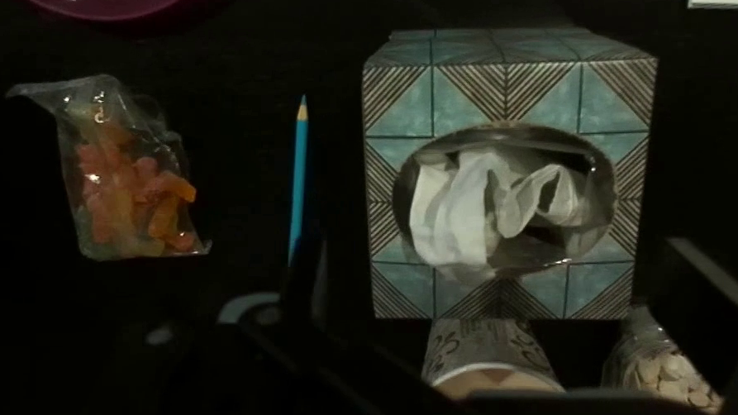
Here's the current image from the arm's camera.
(1) In three-dimensional space, how far apart are the surface at (392, 244) and the surface at (379, 213)? Tell me briefly.
Solution: Roughly 15 mm.
(2) In three-dimensional space, how far apart are the surface at (440, 174) and the surface at (492, 95)? Tell me briefly.
Solution: Roughly 36 mm.
(3) In three-dimensional space, how far apart are the surface at (380, 167) and the surface at (426, 91)? Tell me briefly.
Solution: Roughly 36 mm.
